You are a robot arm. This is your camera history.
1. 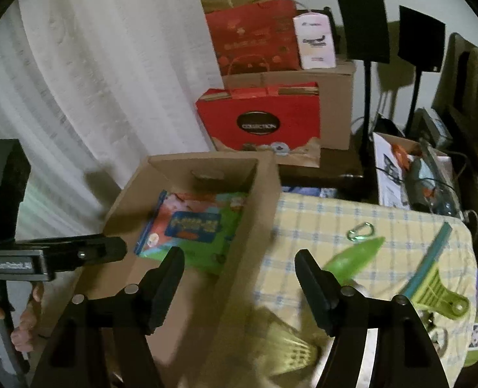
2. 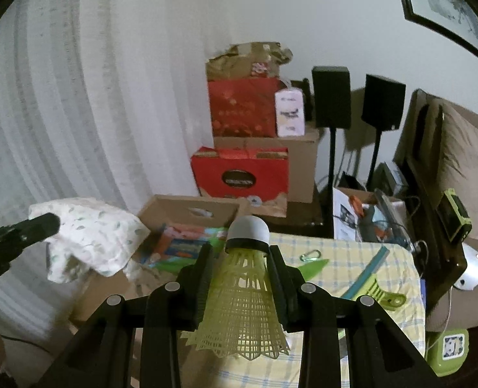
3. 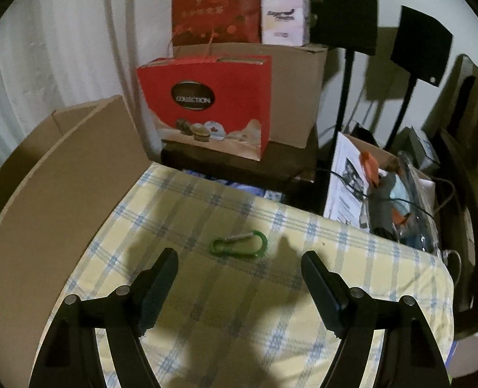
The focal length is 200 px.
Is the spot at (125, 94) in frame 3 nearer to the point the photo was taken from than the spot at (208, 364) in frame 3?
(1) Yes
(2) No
2
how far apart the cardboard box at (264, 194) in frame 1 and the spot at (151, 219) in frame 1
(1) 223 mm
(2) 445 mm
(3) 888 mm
1
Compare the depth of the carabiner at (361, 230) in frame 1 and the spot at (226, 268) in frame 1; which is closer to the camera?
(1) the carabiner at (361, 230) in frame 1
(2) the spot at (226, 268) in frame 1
2
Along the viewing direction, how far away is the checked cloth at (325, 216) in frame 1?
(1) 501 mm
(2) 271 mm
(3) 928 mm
2
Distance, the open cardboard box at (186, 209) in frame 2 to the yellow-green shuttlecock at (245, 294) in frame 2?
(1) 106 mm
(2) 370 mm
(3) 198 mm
2
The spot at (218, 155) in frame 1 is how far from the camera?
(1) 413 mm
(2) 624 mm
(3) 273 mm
3
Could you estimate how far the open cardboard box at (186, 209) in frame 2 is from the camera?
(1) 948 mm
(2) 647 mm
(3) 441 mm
3
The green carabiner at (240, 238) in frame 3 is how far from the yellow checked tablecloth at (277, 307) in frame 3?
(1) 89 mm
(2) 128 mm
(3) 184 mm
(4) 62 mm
4
